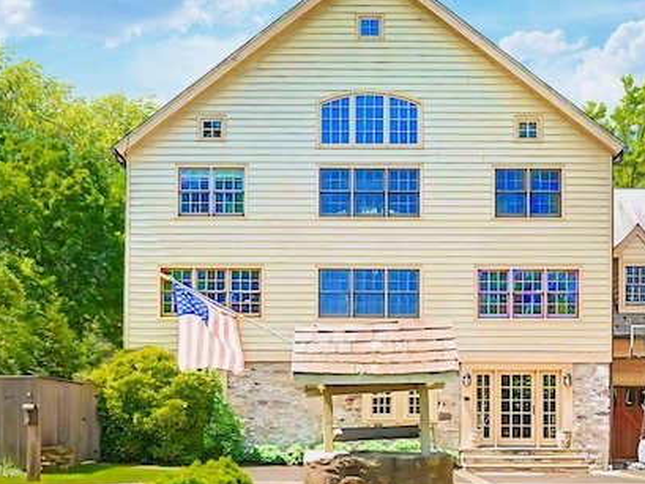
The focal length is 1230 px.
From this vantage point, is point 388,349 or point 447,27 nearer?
point 388,349

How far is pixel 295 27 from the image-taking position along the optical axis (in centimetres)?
3029

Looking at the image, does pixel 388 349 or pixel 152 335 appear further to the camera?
pixel 152 335

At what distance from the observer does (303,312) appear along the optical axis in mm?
29872

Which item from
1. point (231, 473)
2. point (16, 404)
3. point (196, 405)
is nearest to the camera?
point (231, 473)

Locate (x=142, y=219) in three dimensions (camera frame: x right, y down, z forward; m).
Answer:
(-4.41, -0.55, 30.29)

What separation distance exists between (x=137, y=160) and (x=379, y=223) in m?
6.15

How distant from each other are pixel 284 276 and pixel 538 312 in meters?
6.30

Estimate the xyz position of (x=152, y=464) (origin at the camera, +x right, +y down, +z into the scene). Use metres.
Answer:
(-3.82, 4.99, 27.81)

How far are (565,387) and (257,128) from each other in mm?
9900

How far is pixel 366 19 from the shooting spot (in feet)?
99.5

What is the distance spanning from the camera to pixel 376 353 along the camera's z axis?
15218 millimetres

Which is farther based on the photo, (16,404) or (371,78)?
(371,78)

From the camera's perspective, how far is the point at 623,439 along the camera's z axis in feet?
108

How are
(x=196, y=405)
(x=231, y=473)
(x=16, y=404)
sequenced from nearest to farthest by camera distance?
1. (x=231, y=473)
2. (x=16, y=404)
3. (x=196, y=405)

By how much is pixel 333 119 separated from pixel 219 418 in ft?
25.6

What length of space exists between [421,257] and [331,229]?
231cm

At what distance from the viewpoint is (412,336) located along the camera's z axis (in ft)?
50.4

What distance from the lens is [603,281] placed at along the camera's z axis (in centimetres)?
3000

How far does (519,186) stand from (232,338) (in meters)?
10.6

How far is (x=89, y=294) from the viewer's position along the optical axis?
1545 inches

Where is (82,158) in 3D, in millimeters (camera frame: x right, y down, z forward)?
(-8135, -2844, 41921)

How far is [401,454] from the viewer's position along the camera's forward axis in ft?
48.6
